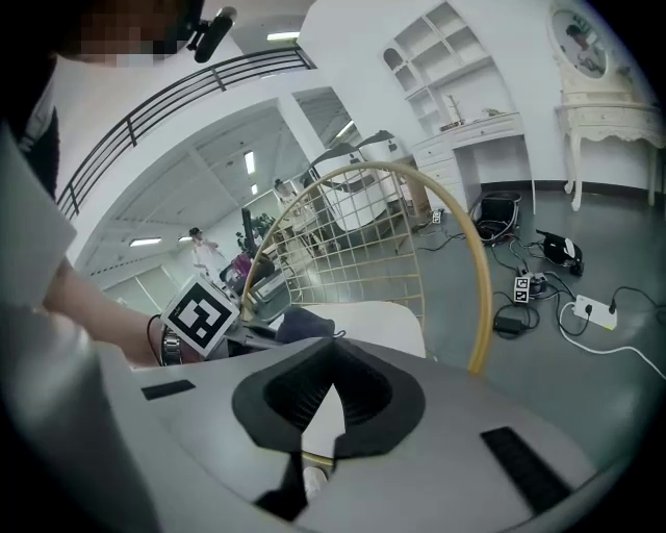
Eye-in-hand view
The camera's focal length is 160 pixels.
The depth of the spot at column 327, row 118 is three hundred thirty-nine centimetres.
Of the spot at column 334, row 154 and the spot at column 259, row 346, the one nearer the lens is the spot at column 259, row 346.
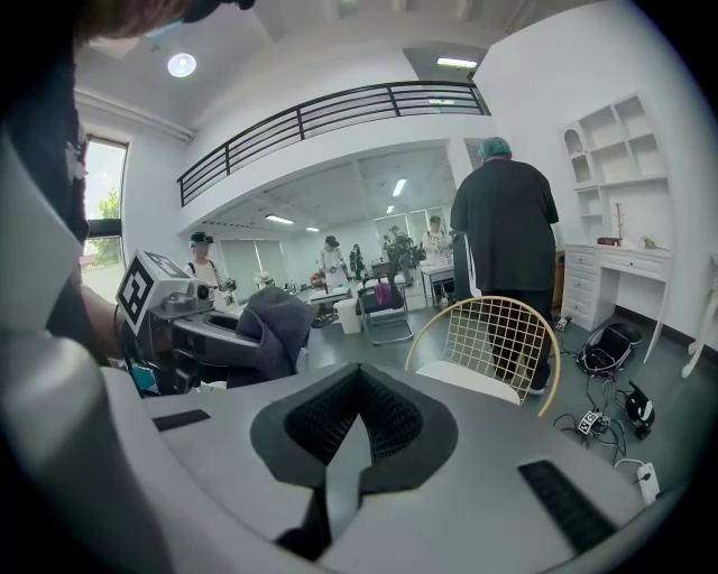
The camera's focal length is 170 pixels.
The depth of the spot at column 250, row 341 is thirteen centimetres.
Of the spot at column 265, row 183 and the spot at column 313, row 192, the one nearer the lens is the spot at column 265, row 183.
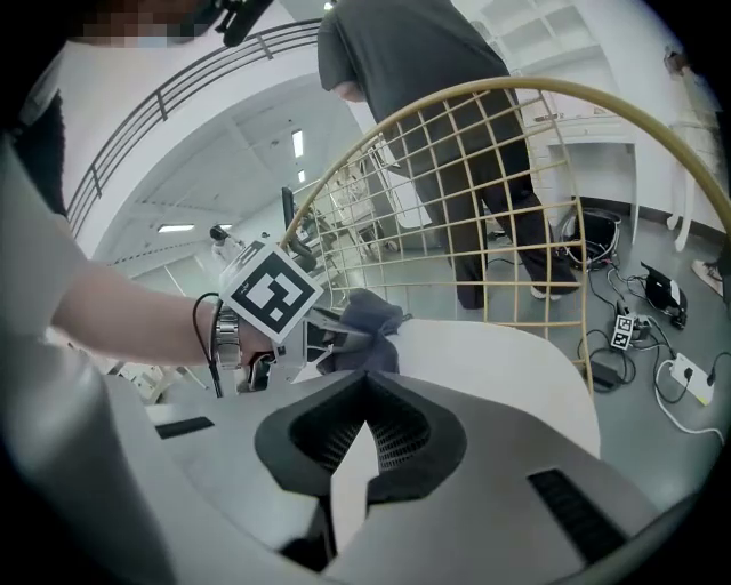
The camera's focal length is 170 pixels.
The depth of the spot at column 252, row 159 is two hundred seventy-two centimetres.
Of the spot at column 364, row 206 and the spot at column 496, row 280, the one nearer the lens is the spot at column 496, row 280.
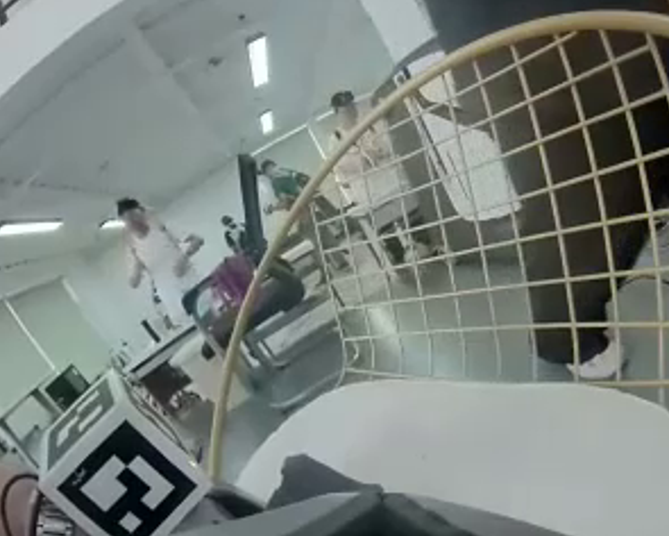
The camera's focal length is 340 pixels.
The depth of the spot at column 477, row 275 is one hundred sixty-one centimetres.
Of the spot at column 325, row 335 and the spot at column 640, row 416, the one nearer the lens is the spot at column 640, row 416.
